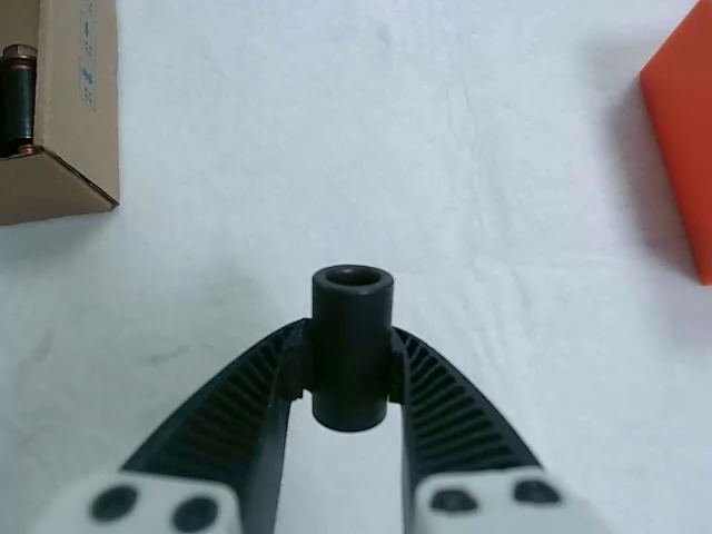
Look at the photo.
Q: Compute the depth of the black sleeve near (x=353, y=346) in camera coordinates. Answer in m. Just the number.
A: 0.126
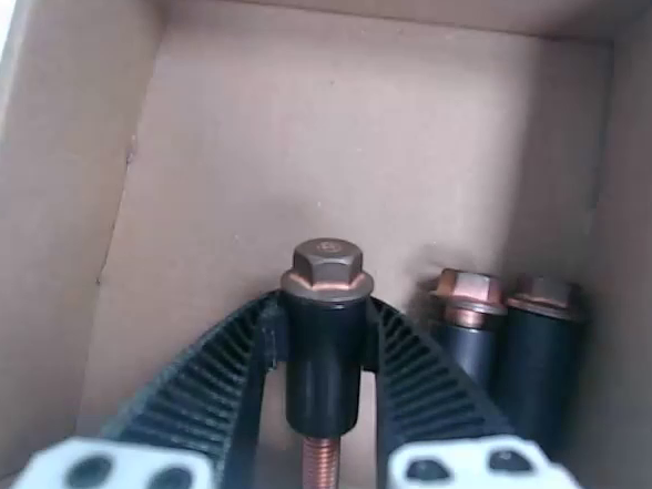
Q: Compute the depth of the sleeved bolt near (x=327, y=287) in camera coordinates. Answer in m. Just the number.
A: 0.121
